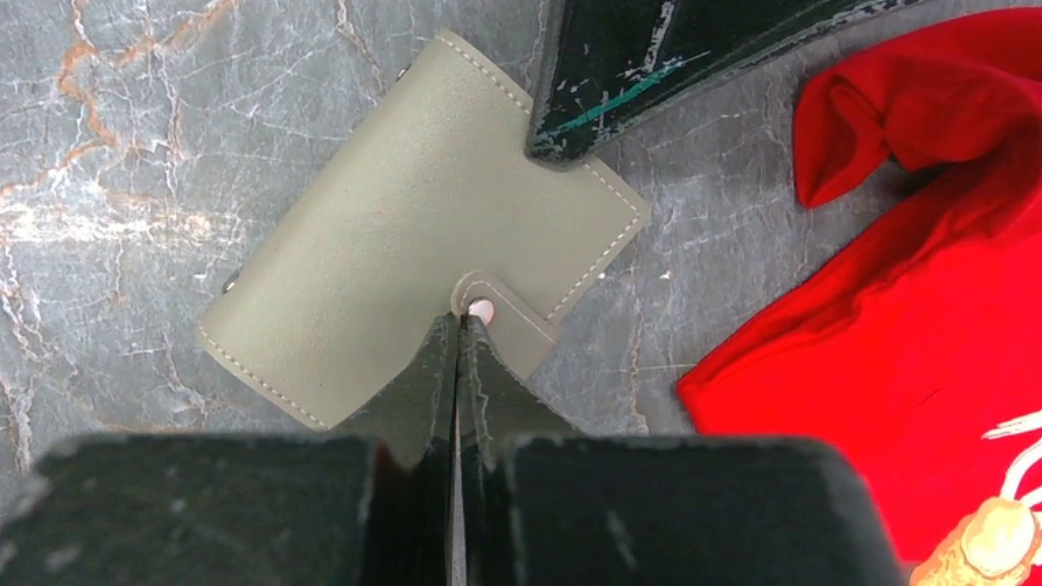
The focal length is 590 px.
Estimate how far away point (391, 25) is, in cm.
16.3
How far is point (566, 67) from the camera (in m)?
0.135
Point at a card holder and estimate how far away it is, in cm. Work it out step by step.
Position in the image: (429, 209)
Endpoints: (303, 422), (524, 154)
Size in pixels = √((524 - 303)² + (422 - 154)²) = 347 px
True size ≈ 9.2 cm
Distance = focal length × true size / size in pixels = 590 × 9.2 / 347 = 15.6 cm
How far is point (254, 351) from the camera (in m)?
0.151
